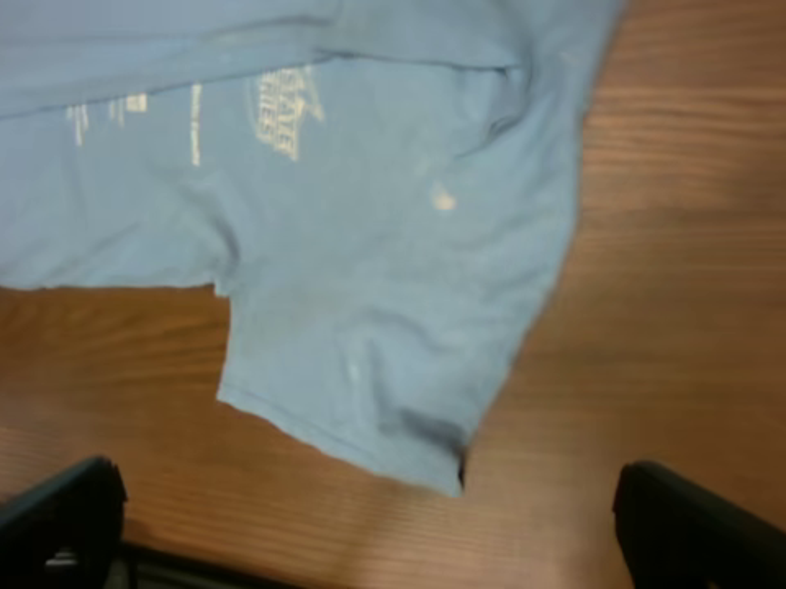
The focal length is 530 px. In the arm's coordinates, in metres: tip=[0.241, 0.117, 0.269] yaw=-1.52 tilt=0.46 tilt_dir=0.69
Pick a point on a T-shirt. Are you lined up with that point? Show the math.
T-shirt: pixel (305, 154)
Spot straight below the gripper: (488, 321)
Offset right in the picture ≈ -0.132 m
Offset up in the picture ≈ 0.118 m
Picture right, in the arm's axes = (cos(yaw), sin(yaw)) = (cos(-1.52), sin(-1.52)) = (0.051, -0.999)
Picture up, in the arm's axes = (-sin(yaw), cos(yaw)) = (0.999, 0.051)
Move = offset right × picture right + offset up × picture up = -0.132 × (0.051, -0.999) + 0.118 × (0.999, 0.051) = (0.111, 0.138) m
Goal = tip + move = (0.241, 0.117) + (0.111, 0.138) = (0.352, 0.255) m
Distance to move = √(0.111² + 0.138²) = 0.177 m
Lined up (within 0.02 m)? 0.177 ≥ 0.02, so no
